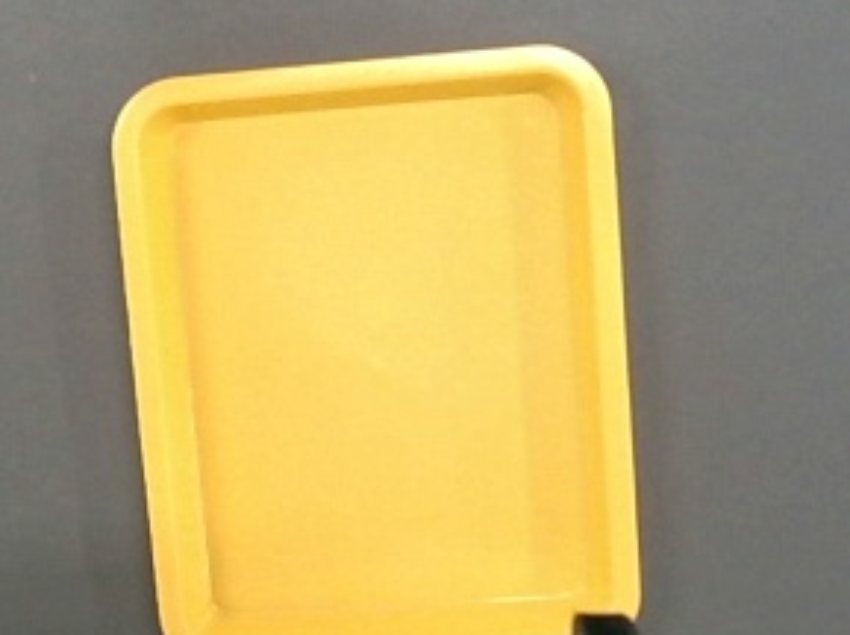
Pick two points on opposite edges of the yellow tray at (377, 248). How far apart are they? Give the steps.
True size ~ 26.3 cm
Edge pixels: (137, 383), (624, 347)
Size in pixels = sqrt((624 - 137)**2 + (383 - 347)**2) = 488 px
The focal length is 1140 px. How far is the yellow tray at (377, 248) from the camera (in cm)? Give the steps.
Distance = focal length * true size / size in pixels = 1140 * 26.3 / 488 = 61.4 cm
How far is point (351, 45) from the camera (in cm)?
62.9
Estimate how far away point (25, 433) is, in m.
0.668
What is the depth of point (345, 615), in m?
0.654
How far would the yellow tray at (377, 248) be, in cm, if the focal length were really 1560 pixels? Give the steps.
Distance = focal length * true size / size in pixels = 1560 * 26.3 / 488 = 84.1 cm
